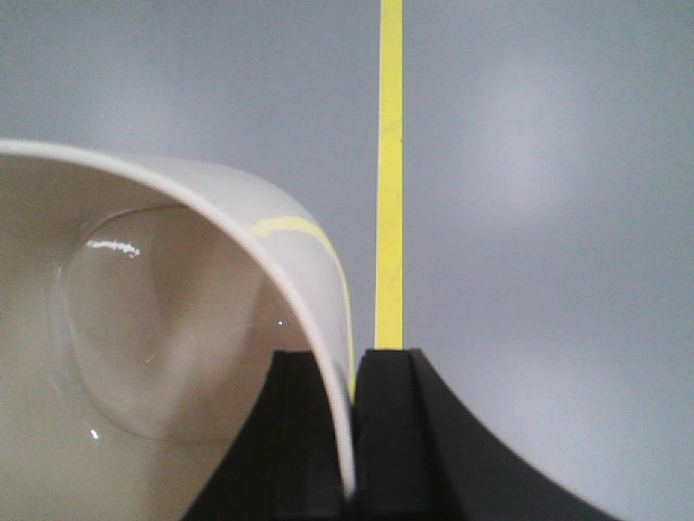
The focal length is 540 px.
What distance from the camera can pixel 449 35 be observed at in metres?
1.40

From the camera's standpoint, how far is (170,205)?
0.557 feet

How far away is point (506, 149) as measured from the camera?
1.24 m

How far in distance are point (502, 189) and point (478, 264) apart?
19.0 cm

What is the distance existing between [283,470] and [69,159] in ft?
0.25

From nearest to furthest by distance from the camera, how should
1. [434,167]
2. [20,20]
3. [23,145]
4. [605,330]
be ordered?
[23,145] < [605,330] < [434,167] < [20,20]

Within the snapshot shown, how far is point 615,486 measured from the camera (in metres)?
0.95

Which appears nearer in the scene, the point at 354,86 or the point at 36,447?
the point at 36,447

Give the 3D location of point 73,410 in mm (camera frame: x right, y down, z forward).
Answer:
(-100, 62, 198)

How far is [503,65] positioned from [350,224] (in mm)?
566

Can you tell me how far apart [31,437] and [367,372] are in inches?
5.45

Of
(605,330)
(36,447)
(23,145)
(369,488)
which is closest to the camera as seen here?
(369,488)

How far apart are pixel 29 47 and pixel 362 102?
99.7cm

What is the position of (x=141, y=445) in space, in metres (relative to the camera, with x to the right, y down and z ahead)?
(-0.078, 0.077, 0.205)

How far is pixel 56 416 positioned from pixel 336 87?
1.26m

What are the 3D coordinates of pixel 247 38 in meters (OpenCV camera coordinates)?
(-0.268, -0.556, 1.467)

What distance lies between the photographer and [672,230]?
111.7 centimetres

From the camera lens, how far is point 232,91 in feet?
4.59

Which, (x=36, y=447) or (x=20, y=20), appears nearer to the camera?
(x=36, y=447)

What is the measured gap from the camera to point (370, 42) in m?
1.42

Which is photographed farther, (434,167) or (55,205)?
(434,167)

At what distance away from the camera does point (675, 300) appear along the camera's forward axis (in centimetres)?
106.3

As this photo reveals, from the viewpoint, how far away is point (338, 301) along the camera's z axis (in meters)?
0.12
